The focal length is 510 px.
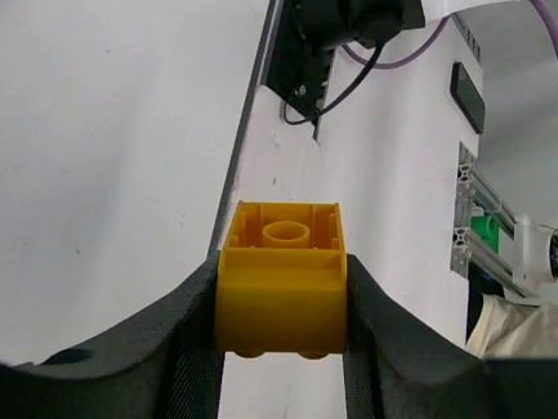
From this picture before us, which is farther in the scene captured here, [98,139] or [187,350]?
[98,139]

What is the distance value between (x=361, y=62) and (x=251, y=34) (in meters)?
0.209

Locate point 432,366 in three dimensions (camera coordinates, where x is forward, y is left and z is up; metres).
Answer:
(0.071, -0.022, -0.022)

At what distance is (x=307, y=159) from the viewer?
0.545 metres

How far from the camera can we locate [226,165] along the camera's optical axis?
45.3 cm

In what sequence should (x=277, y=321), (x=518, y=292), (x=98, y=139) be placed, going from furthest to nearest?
(x=518, y=292) → (x=98, y=139) → (x=277, y=321)

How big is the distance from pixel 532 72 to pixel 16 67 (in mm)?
1183

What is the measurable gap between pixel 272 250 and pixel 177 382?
0.144 feet

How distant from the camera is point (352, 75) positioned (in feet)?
2.079

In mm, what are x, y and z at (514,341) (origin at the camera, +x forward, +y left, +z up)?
(1000, -480, -267)

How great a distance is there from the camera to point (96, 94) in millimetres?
361

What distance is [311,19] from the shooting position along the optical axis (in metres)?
0.513

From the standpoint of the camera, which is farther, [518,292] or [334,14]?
[518,292]

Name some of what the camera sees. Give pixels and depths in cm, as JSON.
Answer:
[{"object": "orange brick", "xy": [280, 304], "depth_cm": 11.2}]

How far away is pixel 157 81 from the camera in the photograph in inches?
15.83

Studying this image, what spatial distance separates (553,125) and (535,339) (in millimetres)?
666

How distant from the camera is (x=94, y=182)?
0.357 metres

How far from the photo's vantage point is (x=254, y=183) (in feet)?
1.559
